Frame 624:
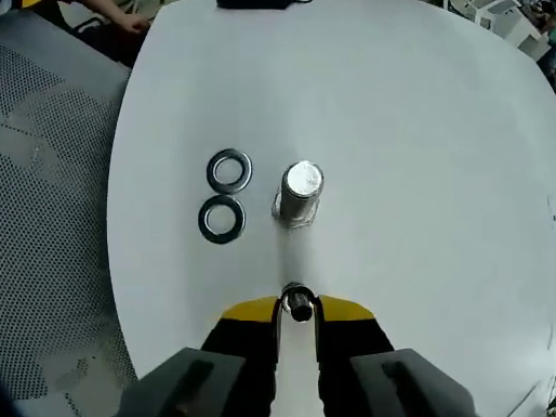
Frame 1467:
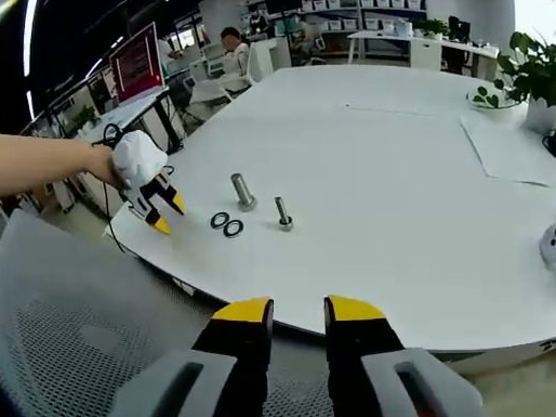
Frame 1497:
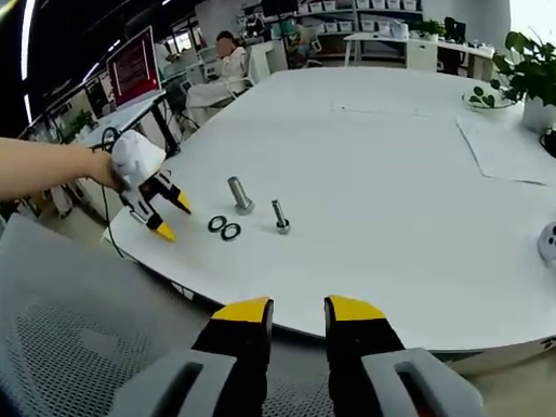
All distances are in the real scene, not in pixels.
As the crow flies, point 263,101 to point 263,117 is 17 centimeters.
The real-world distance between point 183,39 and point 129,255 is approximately 644 centimeters.
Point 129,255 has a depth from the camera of 40 centimeters.
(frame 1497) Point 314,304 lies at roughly 26 centimeters from the camera.
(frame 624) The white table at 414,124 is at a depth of 18 centimeters.
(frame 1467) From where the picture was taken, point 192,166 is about 56 centimeters away.
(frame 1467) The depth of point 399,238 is 28 centimeters.
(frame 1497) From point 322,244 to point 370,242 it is 7 centimeters.
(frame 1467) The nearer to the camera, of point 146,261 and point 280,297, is point 280,297.
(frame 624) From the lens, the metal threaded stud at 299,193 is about 10 centimeters away.
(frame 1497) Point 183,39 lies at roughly 443 centimeters from the camera.
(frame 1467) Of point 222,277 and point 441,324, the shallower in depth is point 441,324.
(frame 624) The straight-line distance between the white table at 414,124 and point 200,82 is 22 centimeters.
